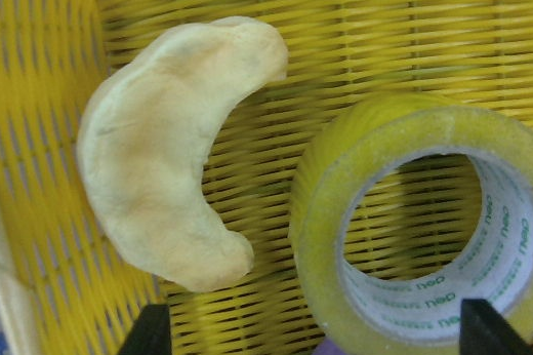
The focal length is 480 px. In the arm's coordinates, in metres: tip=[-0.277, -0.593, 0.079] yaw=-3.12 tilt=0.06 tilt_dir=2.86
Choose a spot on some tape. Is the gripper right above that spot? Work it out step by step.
Tape: pixel (399, 326)
Where the gripper would land: (304, 282)
Error right in the image ~ 0.039 m
Error up in the image ~ -0.025 m
Image right, in the arm's axes = (cos(yaw), sin(yaw)) = (cos(-3.12), sin(-3.12)) = (-1.000, -0.022)
Image up, in the arm's axes = (-sin(yaw), cos(yaw)) = (0.022, -1.000)
Move = error right * image right + error up * image up = 0.039 * (-1.000, -0.022) + (-0.025) * (0.022, -1.000) = (-0.040, 0.024) m
Target = tip + move = (-0.277, -0.593) + (-0.040, 0.024) = (-0.317, -0.569) m
Length of the move = sqrt((-0.040)**2 + 0.024**2) = 0.047 m
Lined up (within 0.02 m)? 0.047 >= 0.02, so no
